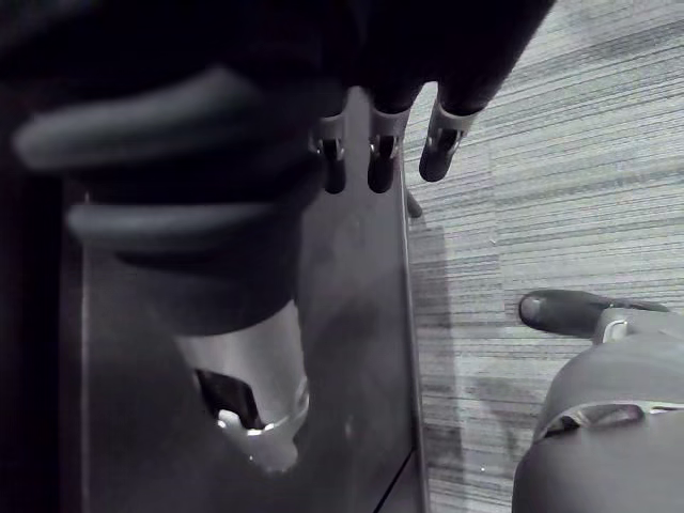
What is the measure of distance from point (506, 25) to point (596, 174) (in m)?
0.635

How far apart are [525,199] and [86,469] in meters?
0.664

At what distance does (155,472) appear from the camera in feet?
0.352

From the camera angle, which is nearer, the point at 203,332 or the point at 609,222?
the point at 203,332

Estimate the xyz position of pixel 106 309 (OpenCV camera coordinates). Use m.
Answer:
(-0.071, 0.013, 0.101)

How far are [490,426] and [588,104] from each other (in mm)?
582

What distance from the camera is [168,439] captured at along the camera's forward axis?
11.2 centimetres

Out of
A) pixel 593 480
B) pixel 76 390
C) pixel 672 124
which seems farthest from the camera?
pixel 672 124

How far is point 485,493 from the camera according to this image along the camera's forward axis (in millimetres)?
566

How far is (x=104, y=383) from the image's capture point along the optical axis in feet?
0.321

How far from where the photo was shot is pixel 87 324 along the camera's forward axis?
0.096 meters

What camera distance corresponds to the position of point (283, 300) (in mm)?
69

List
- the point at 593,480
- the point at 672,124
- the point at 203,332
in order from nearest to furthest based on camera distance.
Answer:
the point at 203,332 < the point at 593,480 < the point at 672,124

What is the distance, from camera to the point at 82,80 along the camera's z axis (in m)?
0.040

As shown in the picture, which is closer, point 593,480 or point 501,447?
point 593,480

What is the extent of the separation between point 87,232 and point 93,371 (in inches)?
2.59

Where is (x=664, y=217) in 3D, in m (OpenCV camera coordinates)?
(0.502, -0.074, 0.483)

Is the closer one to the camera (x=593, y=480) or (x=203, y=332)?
(x=203, y=332)

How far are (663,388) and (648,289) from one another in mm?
446

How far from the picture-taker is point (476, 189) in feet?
2.044

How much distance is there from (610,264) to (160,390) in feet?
2.101

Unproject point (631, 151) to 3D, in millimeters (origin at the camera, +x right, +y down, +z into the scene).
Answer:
(475, -184, 509)

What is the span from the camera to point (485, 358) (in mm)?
588
